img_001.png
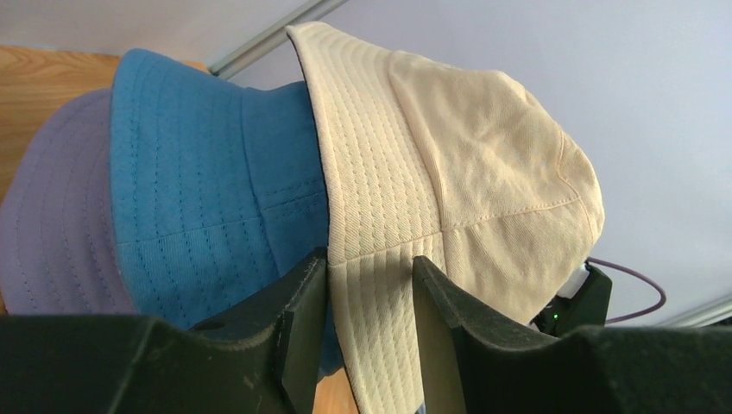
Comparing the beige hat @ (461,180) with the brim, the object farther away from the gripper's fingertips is the beige hat.
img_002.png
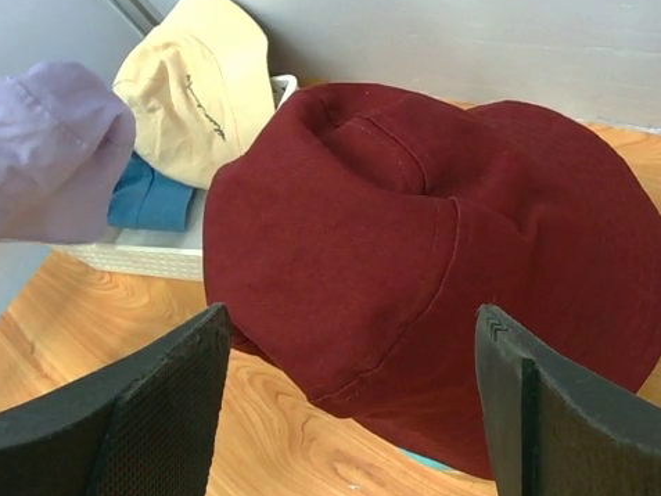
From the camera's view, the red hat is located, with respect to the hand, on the right.
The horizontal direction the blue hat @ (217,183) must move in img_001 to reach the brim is right.
